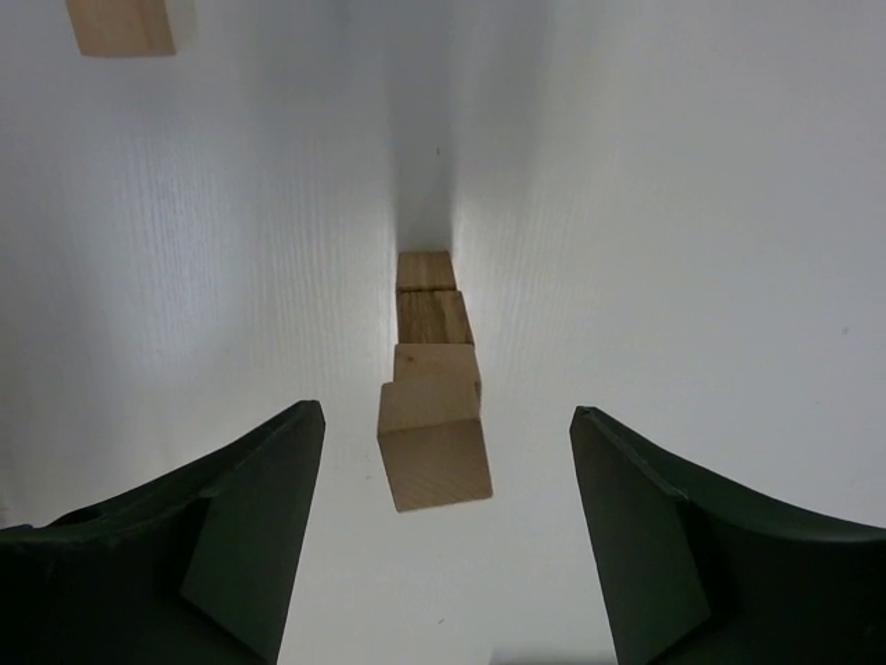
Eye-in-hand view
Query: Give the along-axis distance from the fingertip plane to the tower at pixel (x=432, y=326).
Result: 6.8 centimetres or so.
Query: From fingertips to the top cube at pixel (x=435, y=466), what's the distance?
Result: Something like 1.8 centimetres.
